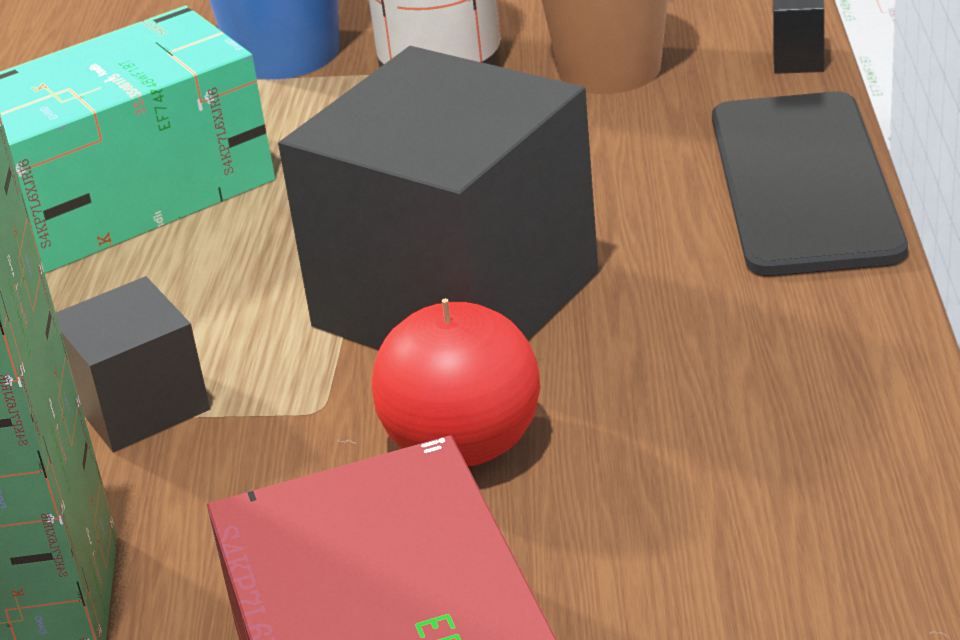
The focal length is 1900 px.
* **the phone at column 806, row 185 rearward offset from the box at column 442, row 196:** 138 mm.
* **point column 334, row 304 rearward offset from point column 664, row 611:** 147 mm.
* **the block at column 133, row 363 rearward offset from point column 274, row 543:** 134 mm.
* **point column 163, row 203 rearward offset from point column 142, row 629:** 223 mm.
